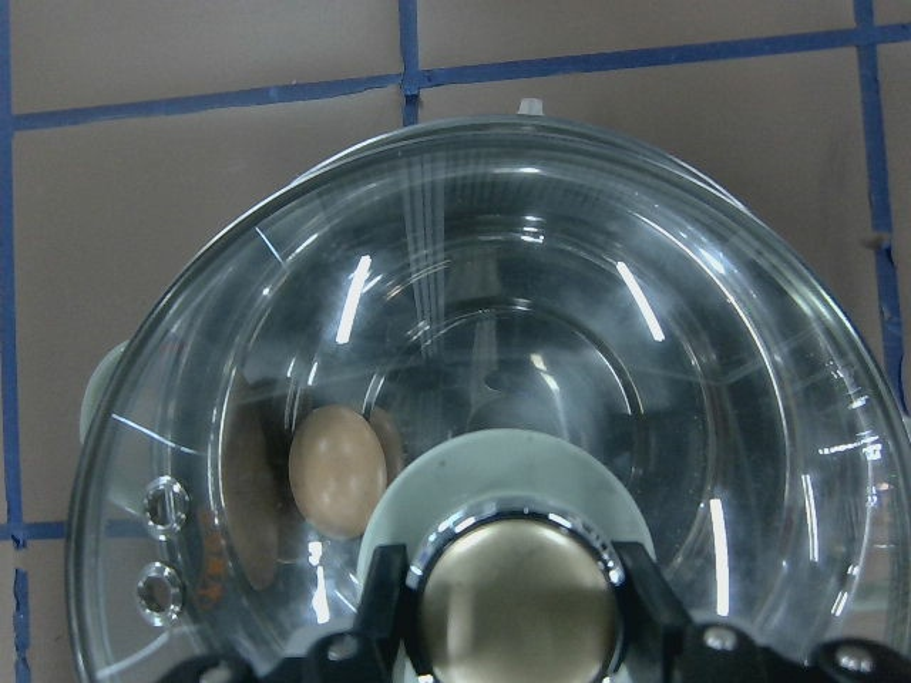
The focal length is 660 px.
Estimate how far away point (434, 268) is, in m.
0.255
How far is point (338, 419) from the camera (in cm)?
28.7
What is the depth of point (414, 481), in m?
0.170
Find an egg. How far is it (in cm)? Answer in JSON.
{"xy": [336, 461], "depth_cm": 27.0}
